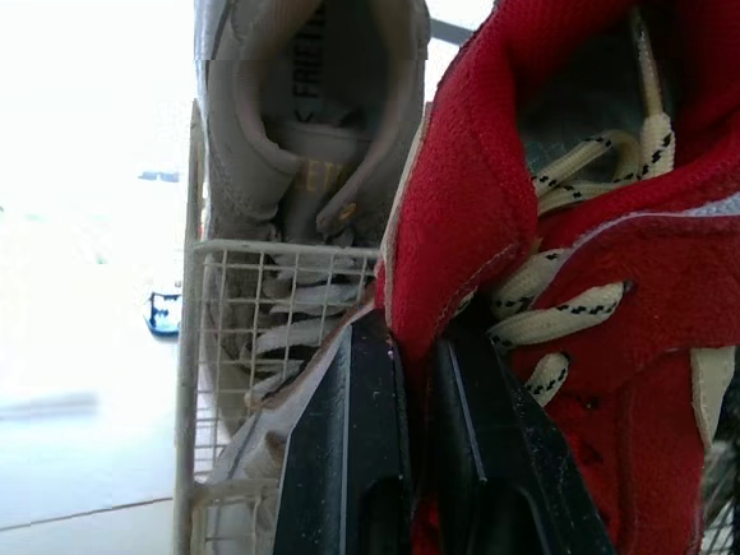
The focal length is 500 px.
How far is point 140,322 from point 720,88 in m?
0.51

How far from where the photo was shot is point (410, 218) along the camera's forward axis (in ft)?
0.26

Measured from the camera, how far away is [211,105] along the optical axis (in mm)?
156

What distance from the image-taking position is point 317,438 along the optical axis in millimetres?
64

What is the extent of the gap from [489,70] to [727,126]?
4.1 centimetres

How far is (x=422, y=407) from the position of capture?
82 millimetres

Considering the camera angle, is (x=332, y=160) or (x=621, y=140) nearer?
(x=621, y=140)

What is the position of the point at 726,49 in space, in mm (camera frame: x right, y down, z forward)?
(56, -36, 80)

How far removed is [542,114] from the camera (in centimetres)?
8.8

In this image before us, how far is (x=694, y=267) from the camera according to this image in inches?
3.08

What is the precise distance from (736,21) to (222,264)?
14.1 cm

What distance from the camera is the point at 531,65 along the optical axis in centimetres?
7.8

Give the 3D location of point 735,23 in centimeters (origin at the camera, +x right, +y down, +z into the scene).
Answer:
(5.7, -4.0, 8.0)

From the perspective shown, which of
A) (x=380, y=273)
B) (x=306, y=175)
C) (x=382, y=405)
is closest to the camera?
(x=382, y=405)

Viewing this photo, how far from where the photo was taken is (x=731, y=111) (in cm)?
8.2

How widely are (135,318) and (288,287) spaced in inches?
14.82

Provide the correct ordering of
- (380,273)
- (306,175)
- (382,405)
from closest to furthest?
(382,405)
(380,273)
(306,175)

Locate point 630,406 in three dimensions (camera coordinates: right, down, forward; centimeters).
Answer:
(4.6, 2.3, 8.8)

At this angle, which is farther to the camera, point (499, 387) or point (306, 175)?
point (306, 175)

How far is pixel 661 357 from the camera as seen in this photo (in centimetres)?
8.5

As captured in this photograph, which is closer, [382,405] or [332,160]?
[382,405]

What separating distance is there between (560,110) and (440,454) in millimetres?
61
